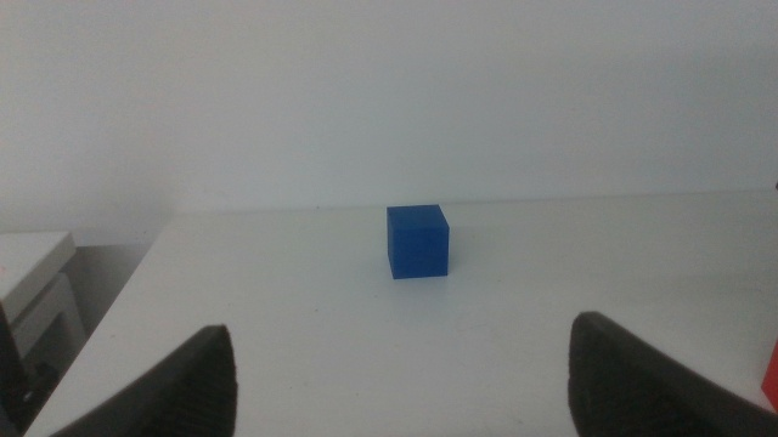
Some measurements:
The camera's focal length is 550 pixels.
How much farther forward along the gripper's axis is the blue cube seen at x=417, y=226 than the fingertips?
The blue cube seen at x=417, y=226 is 35.0 centimeters ahead.

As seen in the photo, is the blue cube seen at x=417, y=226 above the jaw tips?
Yes.

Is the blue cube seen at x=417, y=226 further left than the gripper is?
no

